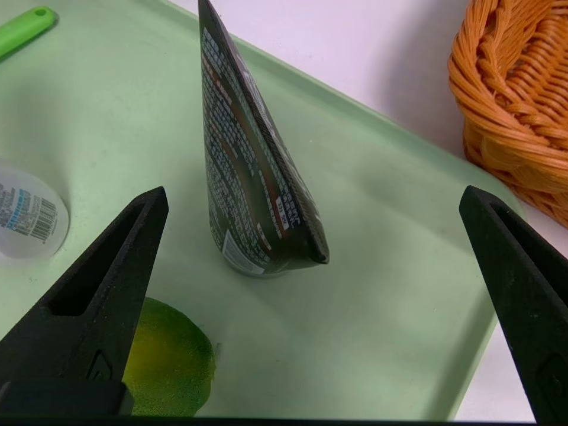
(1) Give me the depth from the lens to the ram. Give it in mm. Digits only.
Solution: Can't see any ram
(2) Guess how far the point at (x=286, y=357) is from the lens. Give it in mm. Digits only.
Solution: 188
